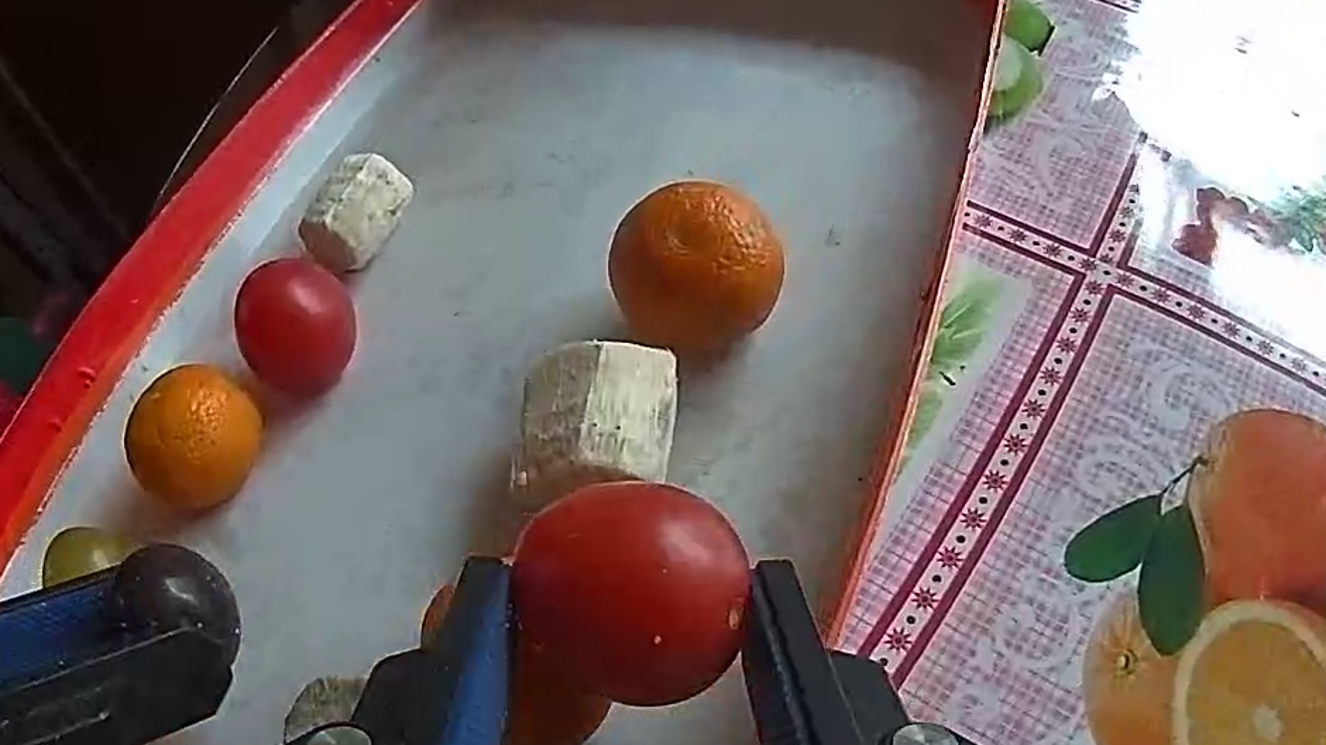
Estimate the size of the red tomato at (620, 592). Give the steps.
Actual span ≈ 3.1 cm
Edge pixels: (512, 581), (745, 605)
Span in the image = √((745 − 512)² + (605 − 581)²) = 234 px
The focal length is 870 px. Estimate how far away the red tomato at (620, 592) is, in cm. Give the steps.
Distance = focal length × actual span ÷ span in the image = 870 × 3.1 ÷ 234 = 11.5 cm
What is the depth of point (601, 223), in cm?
22.0
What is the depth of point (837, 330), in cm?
18.4
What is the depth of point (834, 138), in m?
0.219
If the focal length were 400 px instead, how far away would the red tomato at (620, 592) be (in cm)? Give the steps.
Distance = focal length × actual span ÷ span in the image = 400 × 3.1 ÷ 234 = 5.3 cm
